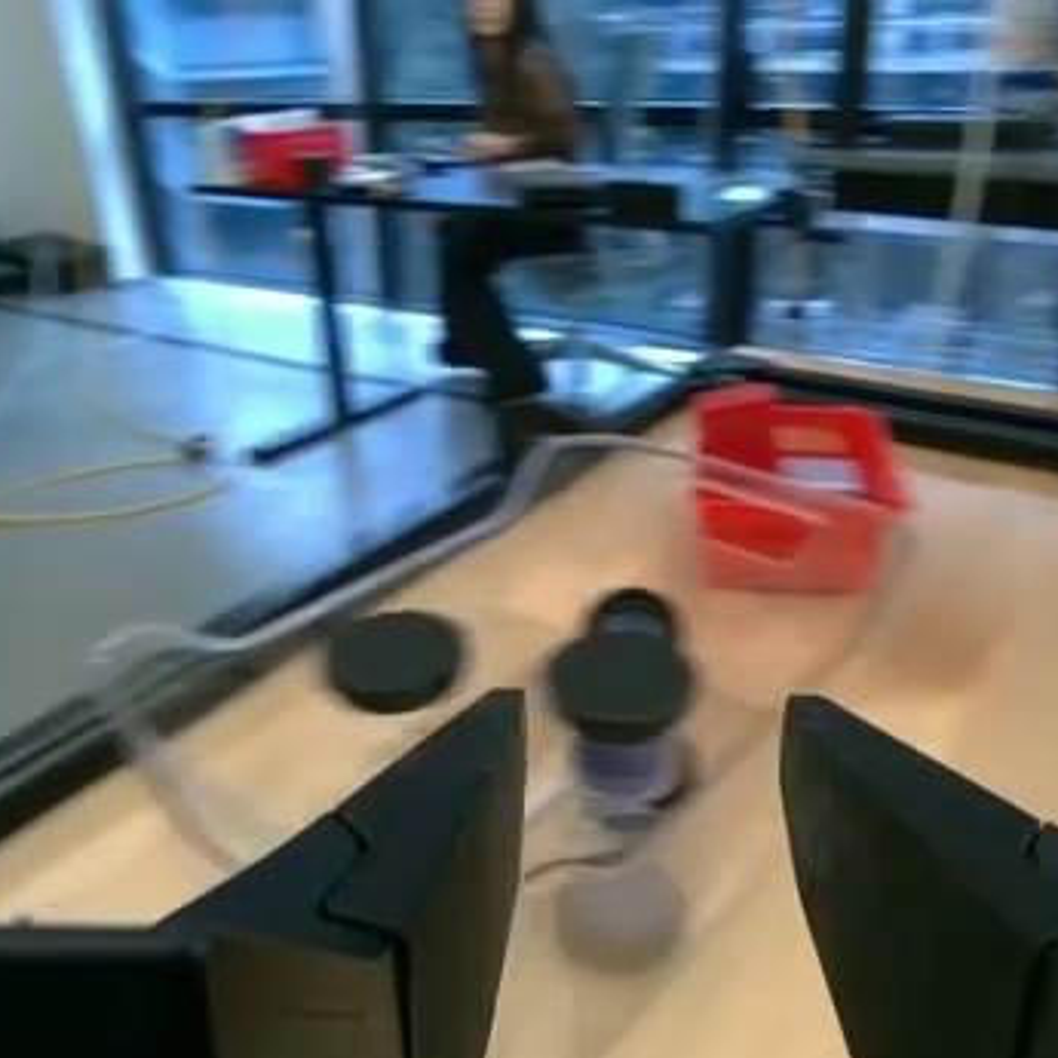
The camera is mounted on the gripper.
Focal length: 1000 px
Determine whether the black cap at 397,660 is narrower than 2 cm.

no

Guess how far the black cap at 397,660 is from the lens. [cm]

The black cap at 397,660 sits about 30.2 cm away.

